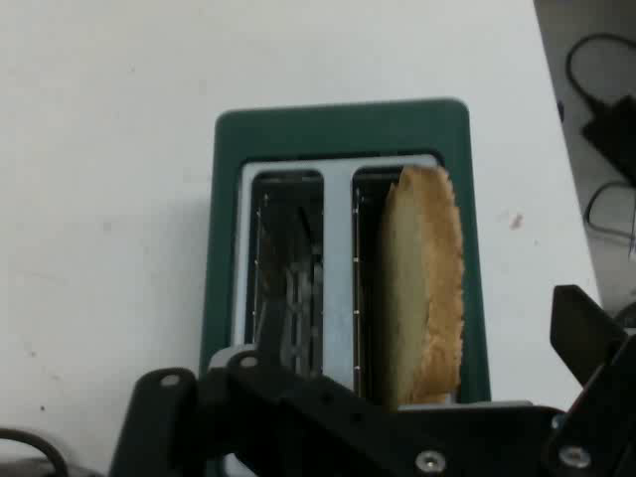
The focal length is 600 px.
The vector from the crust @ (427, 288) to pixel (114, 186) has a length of 36 cm.
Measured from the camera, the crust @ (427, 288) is 21 cm away.
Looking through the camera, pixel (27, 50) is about 56 cm away.
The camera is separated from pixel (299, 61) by 52 cm.
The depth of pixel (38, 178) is 51 cm.
